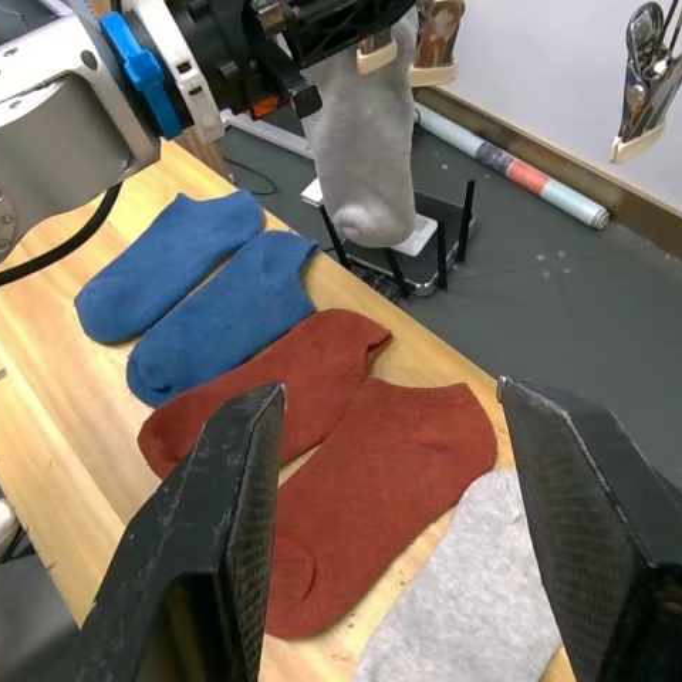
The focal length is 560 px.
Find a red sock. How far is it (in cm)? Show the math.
Position in the image: (407, 448)
Endpoints: (314, 455), (405, 547)
Size in pixels = sqrt((405 - 314)^2 + (547 - 455)^2) = 129 px
Actual size ≈ 7.9 cm
Distance = focal length * actual size / size in pixels = 560 * 7.9 / 129 = 34.3 cm
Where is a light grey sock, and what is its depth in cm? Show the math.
Position in the image: (473, 621)
Endpoints: (422, 567), (553, 652)
Size in pixels = sqrt((553 - 422)^2 + (652 - 567)^2) = 156 px
Actual size ≈ 8.1 cm
Distance = focal length * actual size / size in pixels = 560 * 8.1 / 156 = 29.1 cm
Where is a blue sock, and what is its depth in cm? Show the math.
Position in the image: (192, 235)
Endpoints: (85, 330), (243, 192)
Size in pixels = sqrt((243 - 85)^2 + (330 - 192)^2) = 210 px
Actual size ≈ 17.7 cm
Distance = focal length * actual size / size in pixels = 560 * 17.7 / 210 = 47.2 cm
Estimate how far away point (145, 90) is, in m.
0.213
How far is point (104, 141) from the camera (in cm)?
22.0
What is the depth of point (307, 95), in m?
0.226
